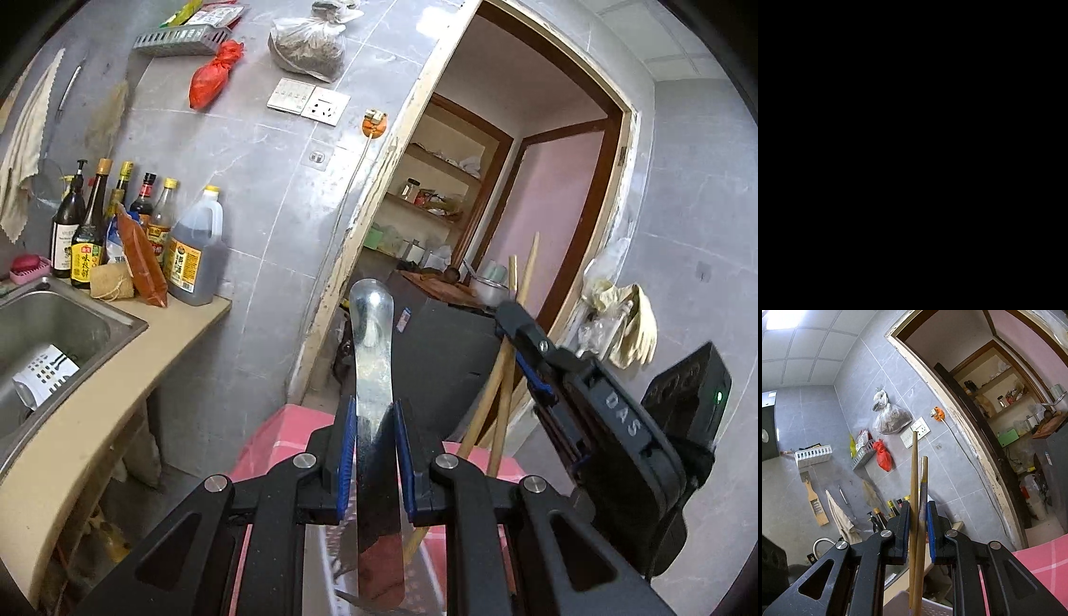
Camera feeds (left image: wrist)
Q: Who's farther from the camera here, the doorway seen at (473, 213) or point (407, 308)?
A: the doorway seen at (473, 213)
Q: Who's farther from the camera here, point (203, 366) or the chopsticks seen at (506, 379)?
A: point (203, 366)
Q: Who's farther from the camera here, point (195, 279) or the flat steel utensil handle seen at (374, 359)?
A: point (195, 279)
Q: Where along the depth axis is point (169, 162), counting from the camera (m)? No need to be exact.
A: 0.49m
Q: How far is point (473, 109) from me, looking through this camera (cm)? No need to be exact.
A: 150cm
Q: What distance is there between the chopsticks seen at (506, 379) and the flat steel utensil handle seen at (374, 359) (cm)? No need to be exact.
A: 9cm
